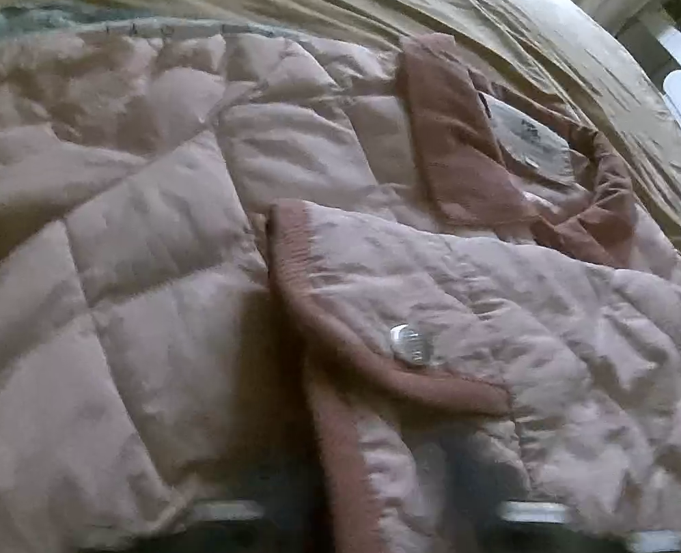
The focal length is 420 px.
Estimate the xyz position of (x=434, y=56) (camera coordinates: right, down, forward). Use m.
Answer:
(0.059, -0.151, 0.252)

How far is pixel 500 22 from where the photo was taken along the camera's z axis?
0.50 metres

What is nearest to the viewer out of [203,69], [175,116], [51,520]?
[51,520]

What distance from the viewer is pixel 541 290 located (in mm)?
151

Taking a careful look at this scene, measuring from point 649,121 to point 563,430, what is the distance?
31.59 inches

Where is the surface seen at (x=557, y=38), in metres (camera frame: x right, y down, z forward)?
(0.375, -0.452, 0.604)

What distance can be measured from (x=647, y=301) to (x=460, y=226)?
112 millimetres

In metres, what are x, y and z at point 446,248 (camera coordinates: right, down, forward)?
(0.038, -0.011, 0.150)

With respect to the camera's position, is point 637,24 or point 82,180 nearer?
point 82,180

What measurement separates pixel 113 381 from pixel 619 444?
0.595ft

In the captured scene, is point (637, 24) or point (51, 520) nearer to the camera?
point (51, 520)

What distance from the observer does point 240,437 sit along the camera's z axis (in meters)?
0.12

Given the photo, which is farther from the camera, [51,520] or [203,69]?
[203,69]

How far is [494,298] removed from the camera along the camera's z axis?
137 mm

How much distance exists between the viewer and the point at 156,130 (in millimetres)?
168

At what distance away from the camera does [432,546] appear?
0.08 meters

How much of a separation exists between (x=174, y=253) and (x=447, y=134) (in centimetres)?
16.4

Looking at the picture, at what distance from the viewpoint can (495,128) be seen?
278mm

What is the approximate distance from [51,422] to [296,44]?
23.7 centimetres

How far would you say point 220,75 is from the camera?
0.653 ft

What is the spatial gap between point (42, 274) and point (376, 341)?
116 mm

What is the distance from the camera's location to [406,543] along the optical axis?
0.08 metres

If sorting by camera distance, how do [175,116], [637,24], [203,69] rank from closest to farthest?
[175,116] → [203,69] → [637,24]
